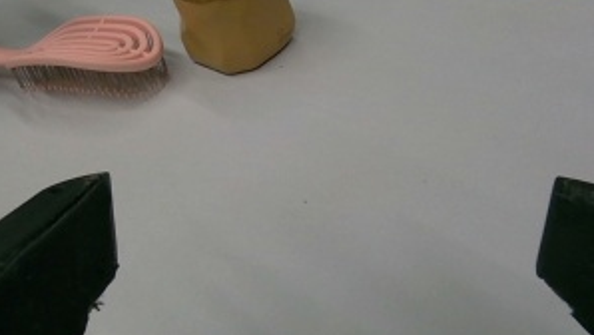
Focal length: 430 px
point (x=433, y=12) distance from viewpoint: 13 in.
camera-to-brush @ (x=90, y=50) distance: 12 in.
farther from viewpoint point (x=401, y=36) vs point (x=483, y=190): Point (x=401, y=36).
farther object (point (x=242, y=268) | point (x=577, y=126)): Point (x=577, y=126).
